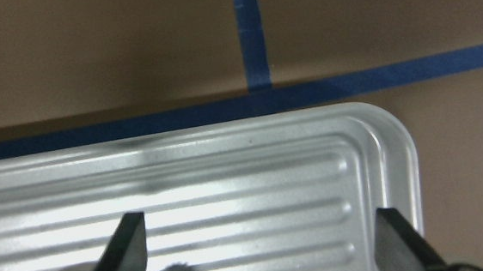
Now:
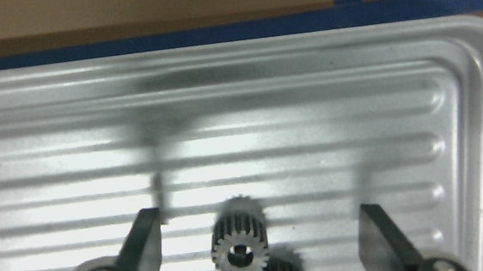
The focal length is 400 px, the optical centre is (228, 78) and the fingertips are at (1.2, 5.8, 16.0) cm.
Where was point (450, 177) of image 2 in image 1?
[360, 235]
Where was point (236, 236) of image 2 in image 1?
out of view
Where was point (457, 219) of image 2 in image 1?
out of view
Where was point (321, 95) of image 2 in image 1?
[243, 170]
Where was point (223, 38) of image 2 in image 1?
[161, 125]
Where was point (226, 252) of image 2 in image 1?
out of view
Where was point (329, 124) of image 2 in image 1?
[252, 195]
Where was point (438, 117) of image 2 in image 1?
[344, 183]
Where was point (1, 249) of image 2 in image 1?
out of view
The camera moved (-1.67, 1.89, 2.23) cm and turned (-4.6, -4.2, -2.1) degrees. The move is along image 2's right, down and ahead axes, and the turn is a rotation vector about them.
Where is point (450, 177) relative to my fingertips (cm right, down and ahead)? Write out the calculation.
Same point in image 1: (360, 235)
Lens distortion: small
Corrected for the turn = (360, 235) rotated by (4.6, 4.2, 2.1) degrees = (384, 208)
Disparity in x = 384 - 450 = -66 px
Pixels from centre = 384 - 228 = 156 px
Depth = (focal length * move right - pixels from centre * move ahead) / disparity = (400 * (-1.67) - 156 * 2.23) / (-66) = (-668 - 347.88) / (-66) = -1015.88 / (-66) = 15.4 cm
Right of the camera = (x - centre x) * depth / focal length = (450 - 228) * 15.4 / 400 = 8.5 cm
Down from the camera = (y - centre y) * depth / focal length = (177 - 78) * 15.4 / 400 = 3.8 cm
Offset = (right, down, depth) - fingertips = (8.5, 3.8, 15.4) - (1.2, 5.8, 16.0) = (7.3, -2.0, -0.6) cm
Between the fingers? no
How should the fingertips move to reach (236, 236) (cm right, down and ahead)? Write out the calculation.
Same point in image 1: out of view, so can't triangulate
Depth by eye ~ 14.4 cm
Right of the camera = (x - centre x) * depth / focal length = (236 - 228) * 14.4 / 400 = 0.3 cm
Down from the camera = (y - centre y) * depth / focal length = (236 - 78) * 14.4 / 400 = 5.7 cm
Offset = (right, down, depth) - fingertips = (0.3, 5.7, 14.4) - (1.2, 5.8, 16.0) = (-0.9, -0.1, -1.6) cm
Between the fingers? yes
